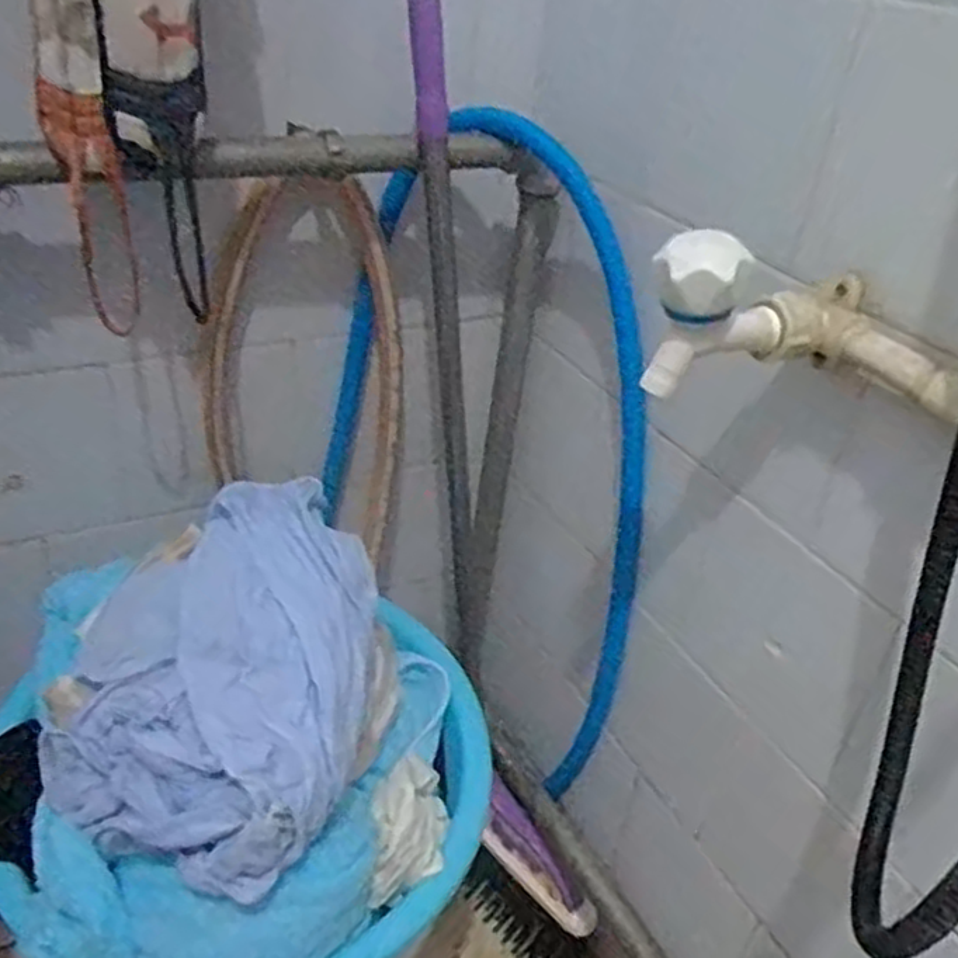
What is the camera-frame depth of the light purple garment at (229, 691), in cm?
54.3
